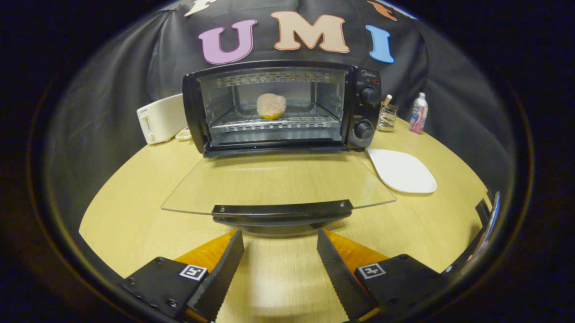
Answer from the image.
Prompt: I need to know which is nearer the camera, the toaster oven near x=280, y=107 or the door handle near x=281, y=209. Use a full sentence.
Response: Of the door handle near x=281, y=209 and the toaster oven near x=280, y=107, the one nearer the lens is the door handle.

Prompt: How much further from the camera does the spot at pixel x=232, y=179 appear to be than the spot at pixel x=195, y=276? Use a full sentence.
Response: The difference in camera distance, the spot at pixel x=232, y=179 minus the spot at pixel x=195, y=276, is 7.6 in.

Prompt: In the actual world, the spot at pixel x=392, y=199 is how far from the toaster oven near x=280, y=107? Use a full sentence.
Response: The segment joining the spot at pixel x=392, y=199 and the toaster oven near x=280, y=107 has a length of 10.3 in.

Prompt: Is the spot at pixel x=291, y=56 out past 50 in from the camera? Yes or no?
Response: no

Prompt: Could you estimate how far the spot at pixel x=392, y=199 is from the camera? Use a full sentence.
Response: The depth of the spot at pixel x=392, y=199 is 7.7 in.

Prompt: The spot at pixel x=291, y=56 is how far from the door handle near x=281, y=209? Use a full sentence.
Response: As the crow flies, the door handle near x=281, y=209 to the spot at pixel x=291, y=56 is 28.6 in.

